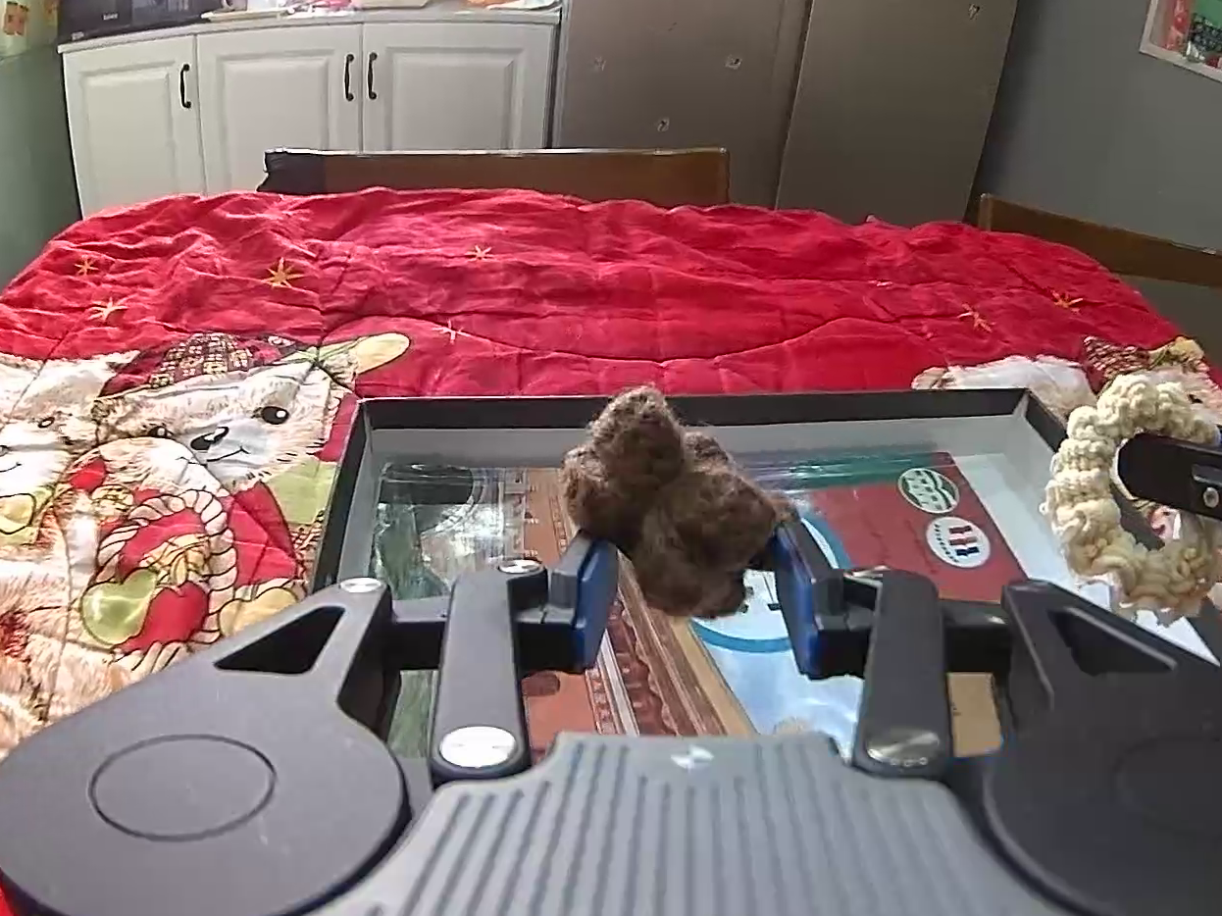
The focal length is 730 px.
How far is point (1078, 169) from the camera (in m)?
1.26
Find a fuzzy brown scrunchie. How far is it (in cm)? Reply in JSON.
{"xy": [655, 487], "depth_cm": 13.5}
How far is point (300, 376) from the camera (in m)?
0.33
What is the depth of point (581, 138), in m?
1.31
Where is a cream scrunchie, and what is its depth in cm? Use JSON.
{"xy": [1168, 580], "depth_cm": 16.1}
